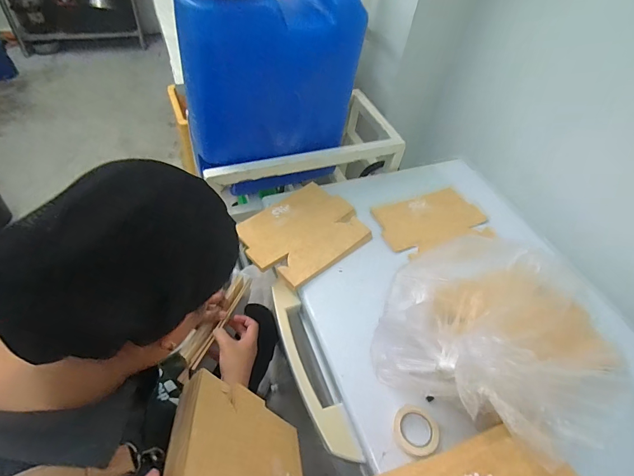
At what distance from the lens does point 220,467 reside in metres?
0.383

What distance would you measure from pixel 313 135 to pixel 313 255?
253 mm

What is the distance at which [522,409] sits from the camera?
392mm

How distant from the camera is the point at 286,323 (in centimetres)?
61.5

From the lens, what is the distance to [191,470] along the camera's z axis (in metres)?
0.347

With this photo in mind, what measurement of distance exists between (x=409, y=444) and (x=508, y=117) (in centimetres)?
75.4

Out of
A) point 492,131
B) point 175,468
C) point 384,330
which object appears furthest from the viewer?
point 492,131

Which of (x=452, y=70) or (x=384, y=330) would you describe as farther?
(x=452, y=70)

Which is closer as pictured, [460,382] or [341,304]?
[460,382]

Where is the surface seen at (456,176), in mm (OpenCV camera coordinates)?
(338, -150, 900)

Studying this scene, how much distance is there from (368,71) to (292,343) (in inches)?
31.03

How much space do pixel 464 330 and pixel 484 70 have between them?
0.704m

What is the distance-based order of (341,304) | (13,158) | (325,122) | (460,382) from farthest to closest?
(13,158) > (325,122) > (341,304) > (460,382)

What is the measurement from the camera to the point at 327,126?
0.755m

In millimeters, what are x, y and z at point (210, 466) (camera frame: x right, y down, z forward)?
(-111, 236, 374)

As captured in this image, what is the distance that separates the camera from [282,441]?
0.506 meters

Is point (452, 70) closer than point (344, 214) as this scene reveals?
No

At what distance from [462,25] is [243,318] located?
0.851 m

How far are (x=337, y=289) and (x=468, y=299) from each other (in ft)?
0.748

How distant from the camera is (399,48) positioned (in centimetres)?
91.6

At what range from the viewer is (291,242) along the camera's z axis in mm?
693

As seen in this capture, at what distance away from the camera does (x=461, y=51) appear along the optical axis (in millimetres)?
923

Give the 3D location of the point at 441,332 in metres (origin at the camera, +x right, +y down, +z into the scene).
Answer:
(0.161, 0.123, 0.483)
